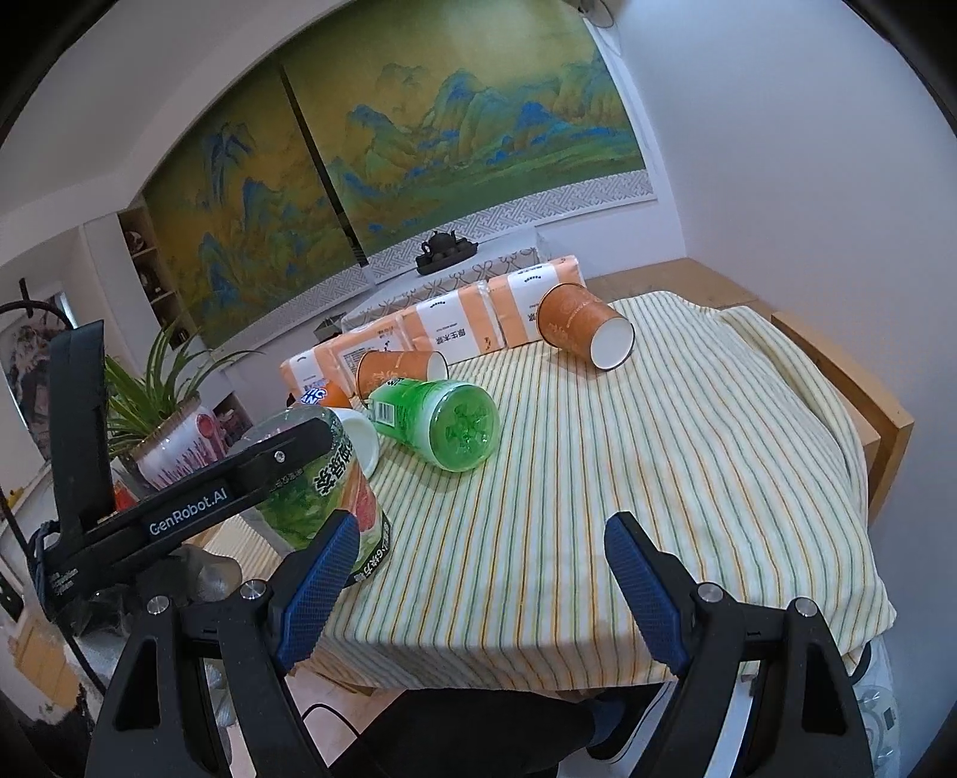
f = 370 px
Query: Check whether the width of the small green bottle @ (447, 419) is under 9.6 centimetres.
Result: Yep
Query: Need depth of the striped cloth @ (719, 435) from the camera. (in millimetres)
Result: 207 millimetres
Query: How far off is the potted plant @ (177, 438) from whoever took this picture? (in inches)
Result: 15.1 inches
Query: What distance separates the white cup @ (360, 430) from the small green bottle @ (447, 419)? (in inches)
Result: 3.8 inches
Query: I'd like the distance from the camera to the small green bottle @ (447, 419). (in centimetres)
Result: 25.4 centimetres
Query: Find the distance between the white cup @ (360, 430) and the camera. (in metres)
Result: 0.306 metres
